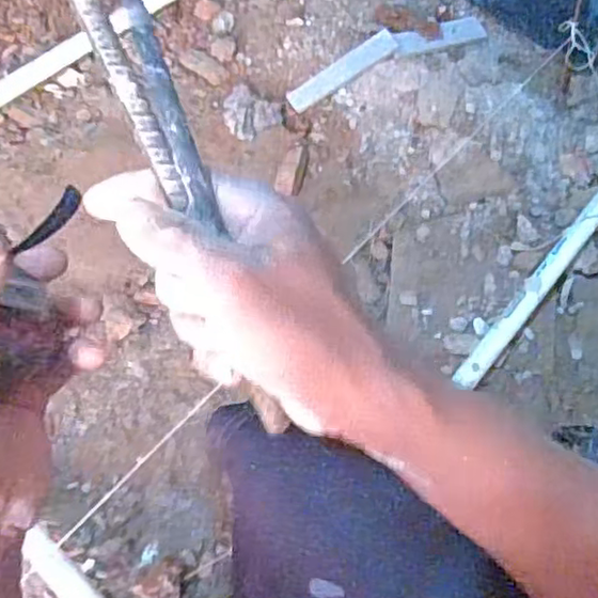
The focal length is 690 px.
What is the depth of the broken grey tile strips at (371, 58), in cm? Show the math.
Edge pixels: (285, 98), (478, 19)
Physical span ≈ 30.0 cm
Apparent span = √((478 − 285)² + (98 − 19)²) = 209 px
Depth = focal length × physical span ÷ apparent span = 690 × 30.0 ÷ 209 = 99.0 cm
